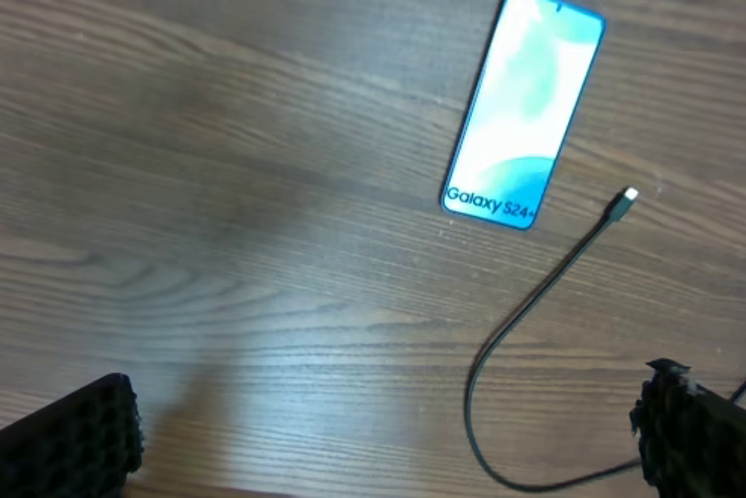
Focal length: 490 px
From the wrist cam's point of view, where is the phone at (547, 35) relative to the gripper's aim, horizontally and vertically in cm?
11.8 centimetres right / 4.3 centimetres up.
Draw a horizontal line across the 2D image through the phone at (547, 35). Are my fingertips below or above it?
Below.
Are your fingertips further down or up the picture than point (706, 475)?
Up.
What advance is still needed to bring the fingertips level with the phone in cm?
28.3 centimetres.
